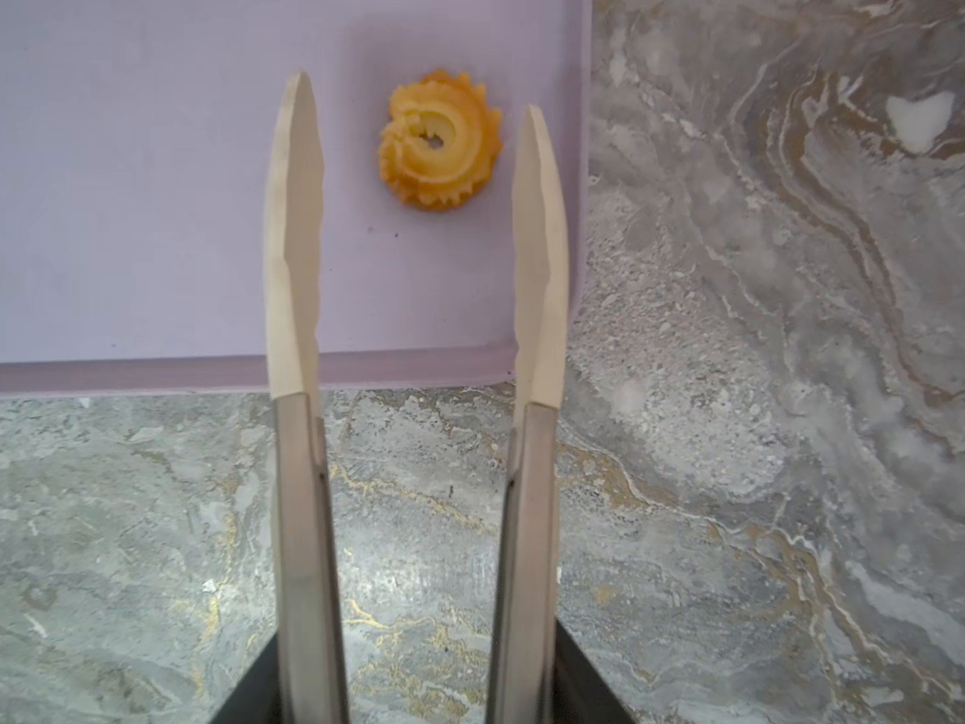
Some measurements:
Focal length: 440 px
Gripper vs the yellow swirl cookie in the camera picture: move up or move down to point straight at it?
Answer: up
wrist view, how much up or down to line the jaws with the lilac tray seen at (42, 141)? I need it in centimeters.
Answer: up: 9.2 cm
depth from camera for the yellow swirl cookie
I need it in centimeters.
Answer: 14.4 cm
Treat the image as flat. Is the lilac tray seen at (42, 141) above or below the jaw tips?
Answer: above
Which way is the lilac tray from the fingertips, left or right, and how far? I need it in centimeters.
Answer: left: 14.2 cm
